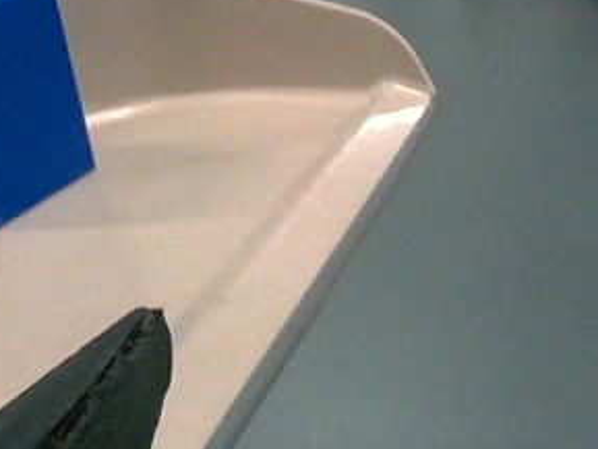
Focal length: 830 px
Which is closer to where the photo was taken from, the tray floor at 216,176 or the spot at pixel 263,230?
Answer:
The spot at pixel 263,230 sits closer.
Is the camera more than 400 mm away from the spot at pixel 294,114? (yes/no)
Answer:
No
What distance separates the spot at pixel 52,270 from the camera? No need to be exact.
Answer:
Estimated at 241 mm.
